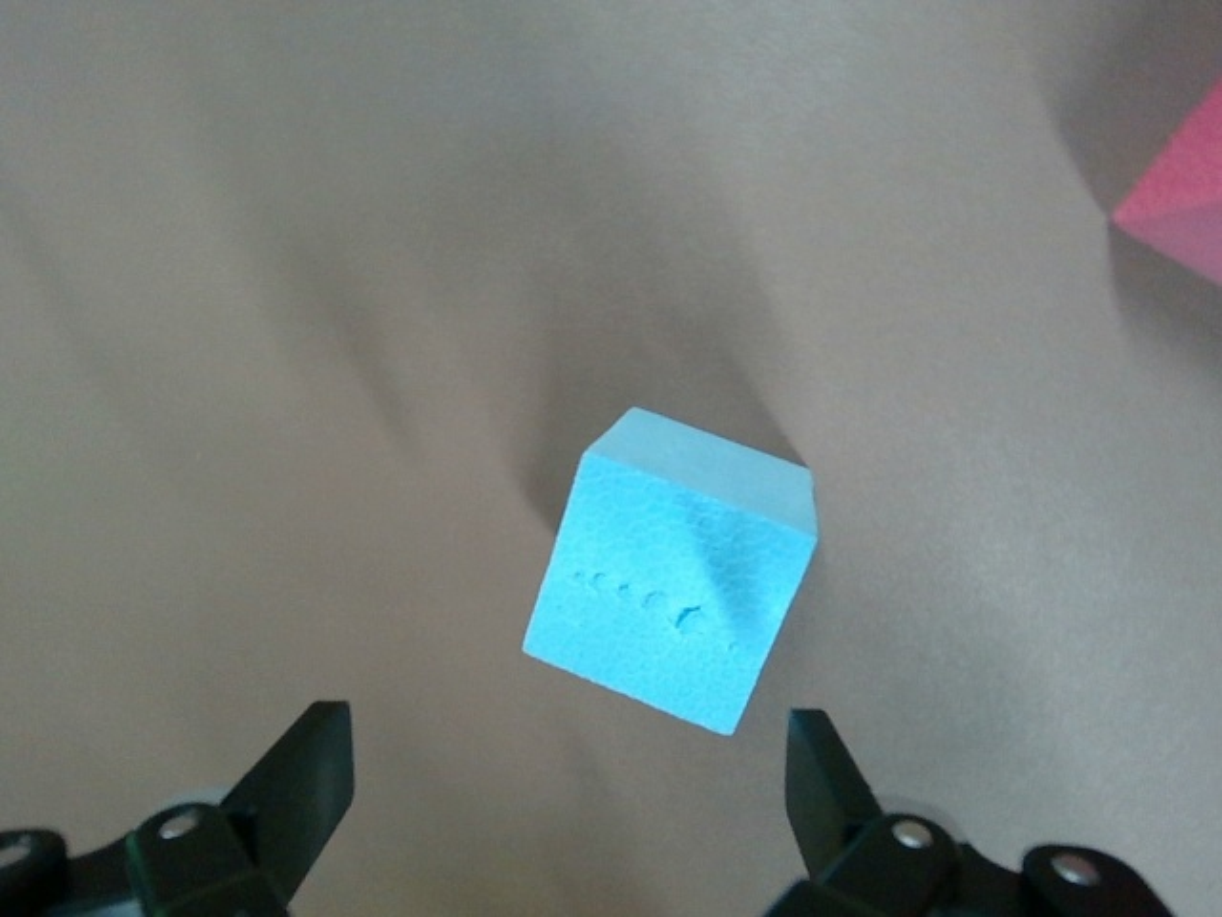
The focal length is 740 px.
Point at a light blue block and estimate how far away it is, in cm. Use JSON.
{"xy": [690, 530], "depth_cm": 17.8}
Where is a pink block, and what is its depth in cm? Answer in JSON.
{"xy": [1173, 209], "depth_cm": 16.3}
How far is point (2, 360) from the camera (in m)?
0.286
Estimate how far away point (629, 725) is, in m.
0.264
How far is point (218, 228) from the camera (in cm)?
25.2
